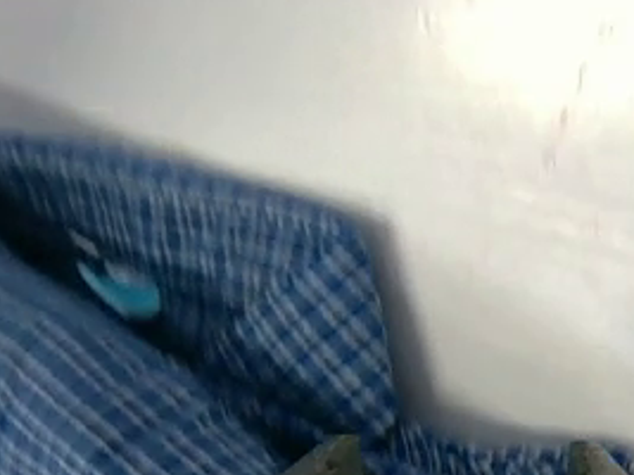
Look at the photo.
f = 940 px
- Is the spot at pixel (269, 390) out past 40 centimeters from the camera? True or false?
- false
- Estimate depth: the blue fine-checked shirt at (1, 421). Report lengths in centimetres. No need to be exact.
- Roughly 25 centimeters.
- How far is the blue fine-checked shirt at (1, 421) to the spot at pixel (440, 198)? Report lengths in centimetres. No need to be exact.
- My estimate is 13 centimeters.
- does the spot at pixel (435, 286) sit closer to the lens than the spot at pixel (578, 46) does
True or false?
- false
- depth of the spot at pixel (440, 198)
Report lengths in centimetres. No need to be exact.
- Estimated at 21 centimeters.
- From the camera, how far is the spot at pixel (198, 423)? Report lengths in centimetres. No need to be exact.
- The camera is 23 centimeters from the spot at pixel (198, 423).
